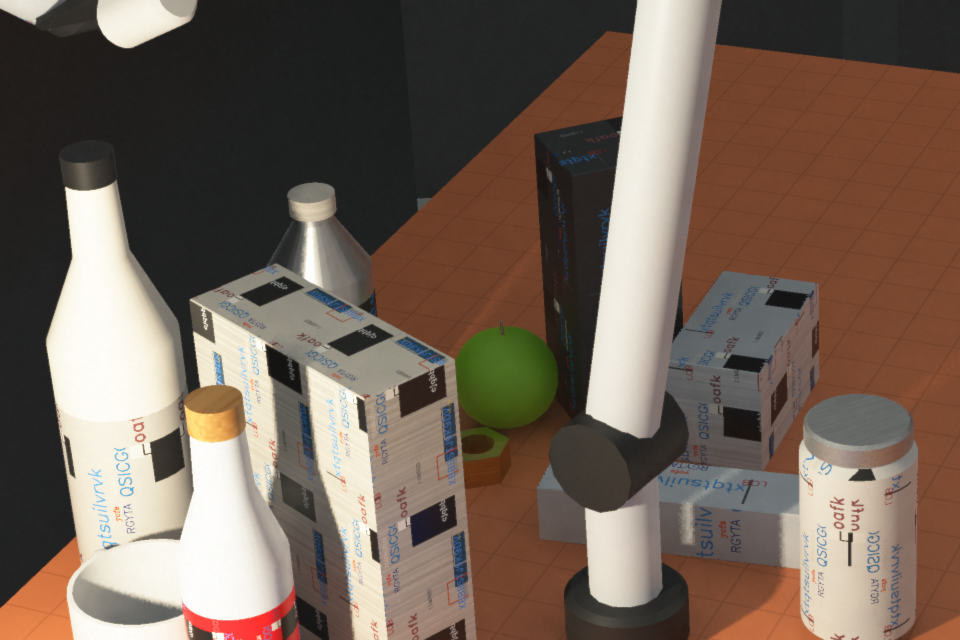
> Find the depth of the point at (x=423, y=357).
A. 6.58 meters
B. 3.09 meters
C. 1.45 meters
C
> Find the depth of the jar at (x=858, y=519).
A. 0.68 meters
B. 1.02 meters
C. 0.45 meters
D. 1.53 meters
D
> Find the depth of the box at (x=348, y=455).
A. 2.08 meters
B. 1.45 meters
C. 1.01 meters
B
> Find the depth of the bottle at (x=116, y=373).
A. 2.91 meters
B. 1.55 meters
B
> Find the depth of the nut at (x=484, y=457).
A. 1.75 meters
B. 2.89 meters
A
